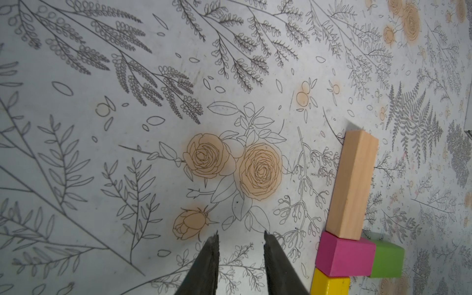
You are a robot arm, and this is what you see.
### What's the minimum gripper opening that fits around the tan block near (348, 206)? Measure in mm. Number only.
31

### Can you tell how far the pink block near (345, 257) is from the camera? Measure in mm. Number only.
138

